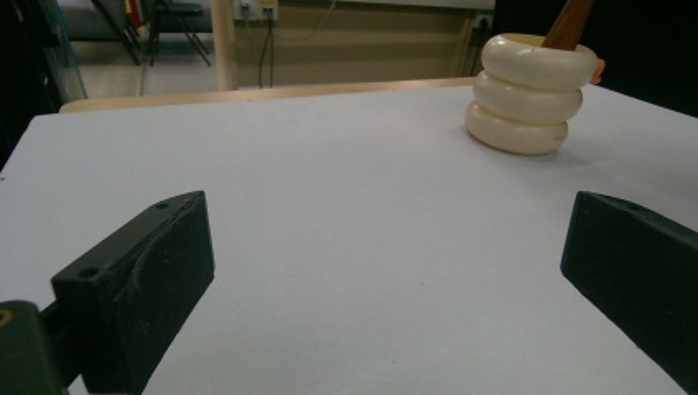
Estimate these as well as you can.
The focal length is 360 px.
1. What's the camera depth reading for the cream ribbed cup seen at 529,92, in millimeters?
325 millimeters.
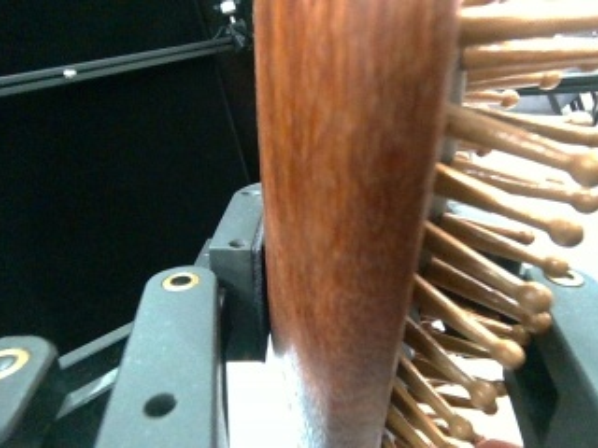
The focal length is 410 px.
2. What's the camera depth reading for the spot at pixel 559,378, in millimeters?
60 millimeters.
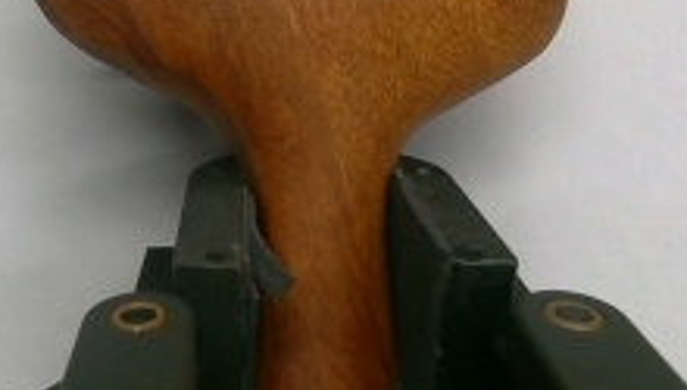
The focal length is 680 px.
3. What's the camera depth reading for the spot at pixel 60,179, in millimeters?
114 millimeters.
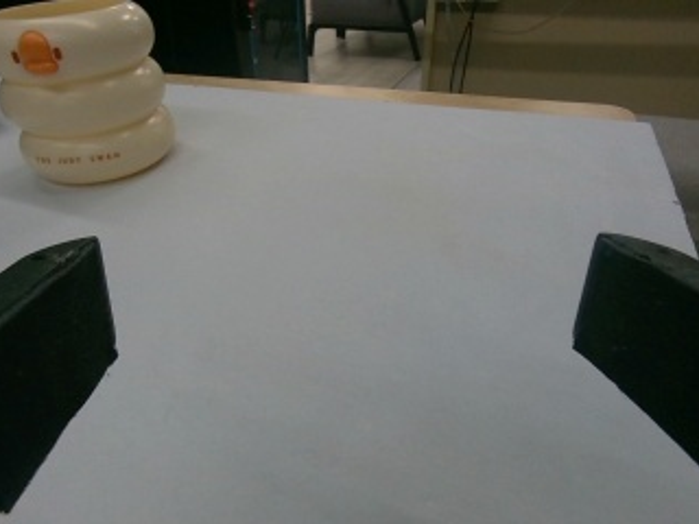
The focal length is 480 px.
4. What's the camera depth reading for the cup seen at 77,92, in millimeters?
263 millimeters.
